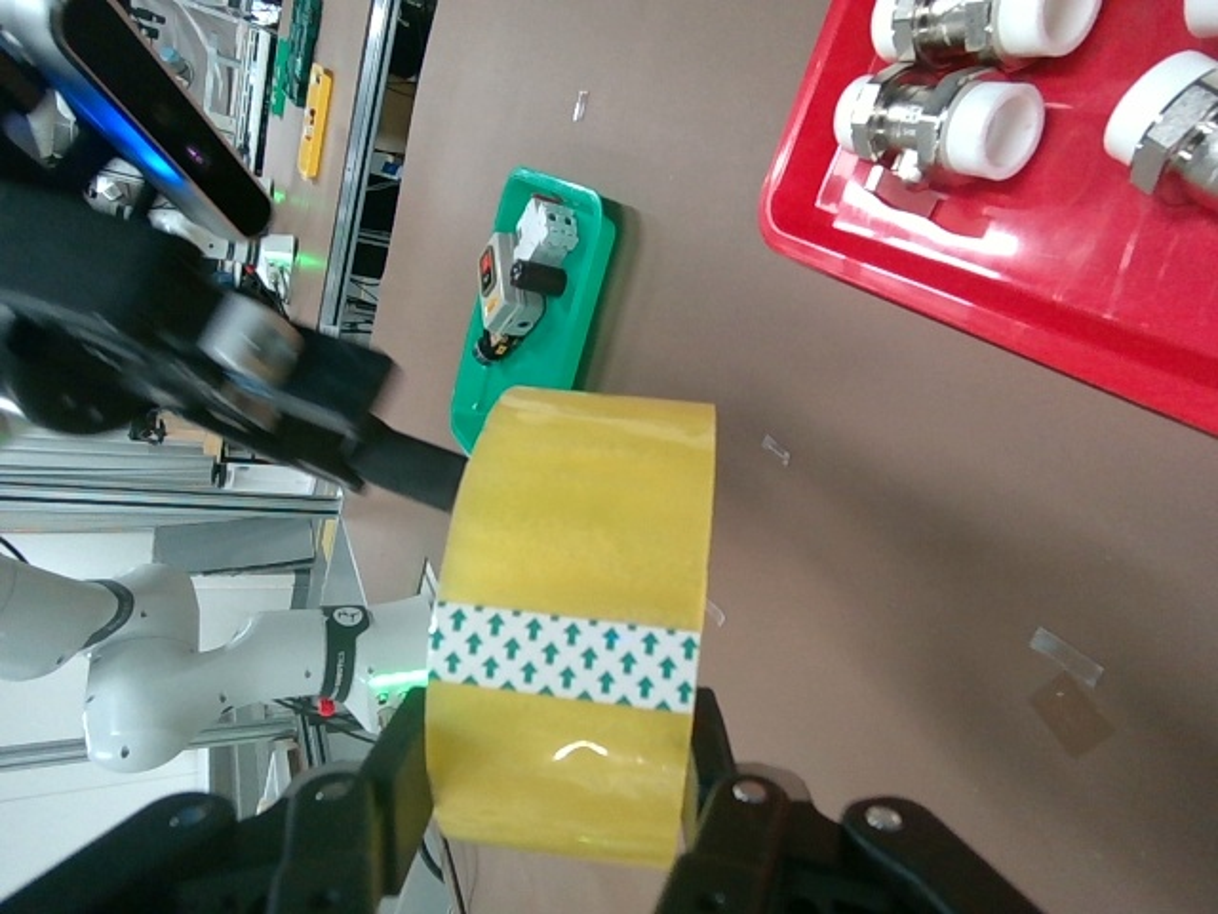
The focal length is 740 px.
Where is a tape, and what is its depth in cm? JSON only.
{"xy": [569, 572], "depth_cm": 14.0}
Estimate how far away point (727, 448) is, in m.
0.533
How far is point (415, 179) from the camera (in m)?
1.306
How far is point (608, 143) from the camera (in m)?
0.719
